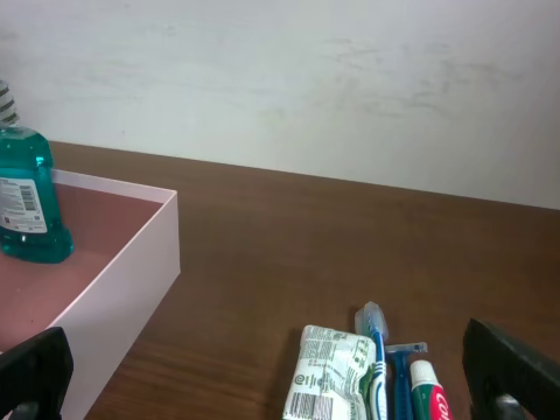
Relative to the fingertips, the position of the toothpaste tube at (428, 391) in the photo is lower.
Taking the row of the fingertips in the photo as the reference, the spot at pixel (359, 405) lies below it.
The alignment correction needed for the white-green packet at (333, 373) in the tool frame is 5 cm right and 13 cm down.
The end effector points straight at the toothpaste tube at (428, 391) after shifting 12 cm right and 15 cm down.
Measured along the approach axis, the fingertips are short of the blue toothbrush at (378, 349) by 15 cm.
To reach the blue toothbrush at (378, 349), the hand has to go right.
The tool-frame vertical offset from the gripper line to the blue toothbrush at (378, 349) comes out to 15 cm down.
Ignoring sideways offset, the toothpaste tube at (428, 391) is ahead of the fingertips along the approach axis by 11 cm.
